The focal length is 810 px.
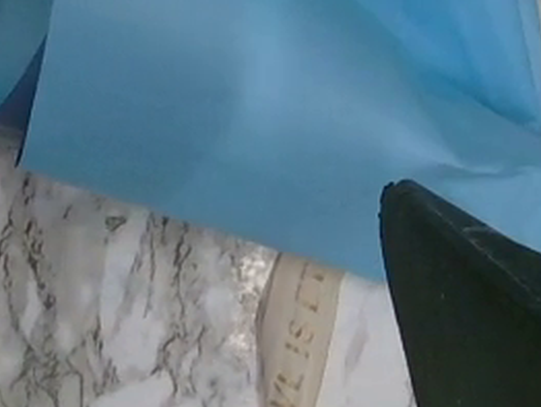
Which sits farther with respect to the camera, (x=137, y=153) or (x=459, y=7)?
(x=459, y=7)

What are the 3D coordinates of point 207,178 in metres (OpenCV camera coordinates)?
(-0.016, -0.006, 0.207)

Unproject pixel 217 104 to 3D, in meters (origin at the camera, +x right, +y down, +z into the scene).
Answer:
(-0.013, -0.024, 0.193)

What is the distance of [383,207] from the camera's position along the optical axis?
158 millimetres

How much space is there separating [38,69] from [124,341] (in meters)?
0.119

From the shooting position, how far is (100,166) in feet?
0.658

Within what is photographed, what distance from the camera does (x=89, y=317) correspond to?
27.0cm

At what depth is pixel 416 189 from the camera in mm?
142

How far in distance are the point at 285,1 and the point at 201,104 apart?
0.034 m

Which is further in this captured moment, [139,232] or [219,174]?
[139,232]

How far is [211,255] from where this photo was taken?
10.98 inches

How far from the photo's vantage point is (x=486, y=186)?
0.232m

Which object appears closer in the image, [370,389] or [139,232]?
[139,232]

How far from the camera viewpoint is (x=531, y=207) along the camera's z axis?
0.244 metres

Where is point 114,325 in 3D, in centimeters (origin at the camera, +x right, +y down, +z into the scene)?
(-5.2, 4.0, 27.3)

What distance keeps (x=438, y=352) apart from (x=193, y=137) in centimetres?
9.2

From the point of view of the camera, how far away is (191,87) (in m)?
0.190

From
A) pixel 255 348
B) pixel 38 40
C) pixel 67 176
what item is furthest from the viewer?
pixel 255 348

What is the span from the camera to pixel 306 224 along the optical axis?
0.761 ft

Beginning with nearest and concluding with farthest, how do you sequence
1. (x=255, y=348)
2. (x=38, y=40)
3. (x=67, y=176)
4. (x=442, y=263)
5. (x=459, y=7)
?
(x=442, y=263) < (x=38, y=40) < (x=67, y=176) < (x=459, y=7) < (x=255, y=348)

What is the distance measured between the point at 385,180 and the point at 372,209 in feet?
0.039

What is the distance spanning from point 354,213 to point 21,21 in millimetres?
103
